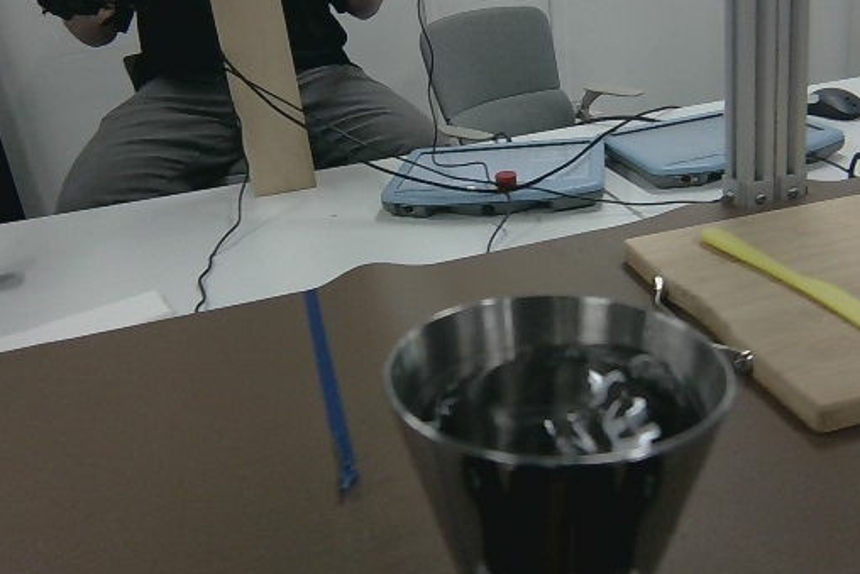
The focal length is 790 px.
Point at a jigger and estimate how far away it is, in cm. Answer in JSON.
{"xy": [562, 415], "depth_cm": 13.3}
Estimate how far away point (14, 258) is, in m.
1.05
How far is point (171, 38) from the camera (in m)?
1.50
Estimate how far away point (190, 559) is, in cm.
35.7
